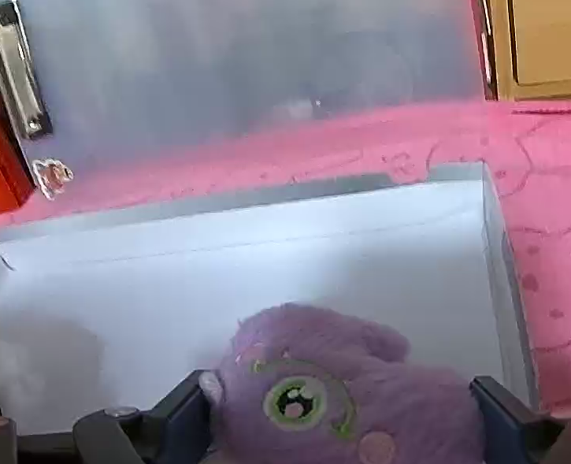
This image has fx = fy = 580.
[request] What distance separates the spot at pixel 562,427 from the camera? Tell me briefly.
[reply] Estimated at 3.5 inches.
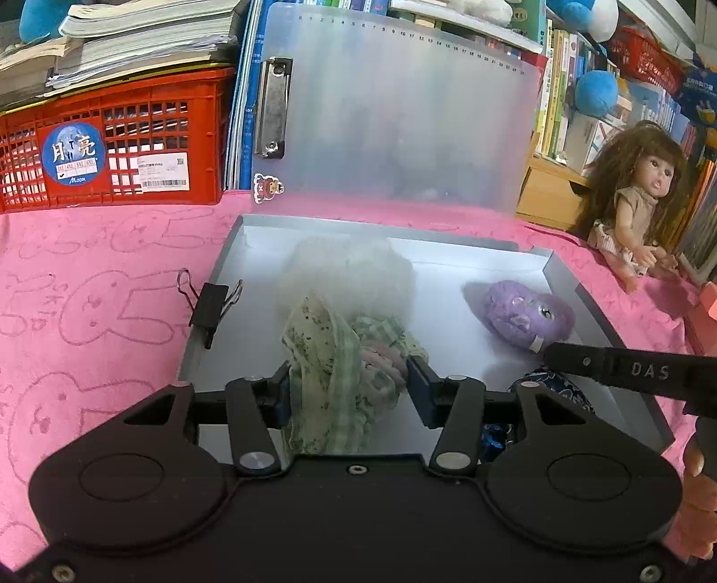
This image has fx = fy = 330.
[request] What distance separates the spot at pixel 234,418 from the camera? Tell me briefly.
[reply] Estimated at 2.9 inches.
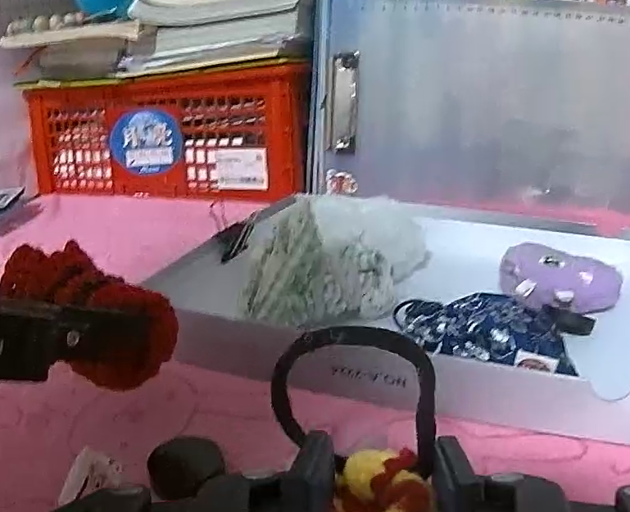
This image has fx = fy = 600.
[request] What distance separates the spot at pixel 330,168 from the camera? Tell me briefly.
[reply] Estimated at 23.1 inches.
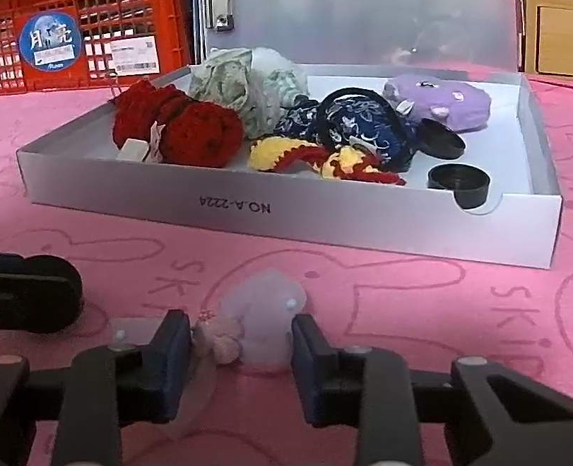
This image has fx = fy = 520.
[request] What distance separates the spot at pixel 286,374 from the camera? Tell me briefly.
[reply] Estimated at 6.3 inches.
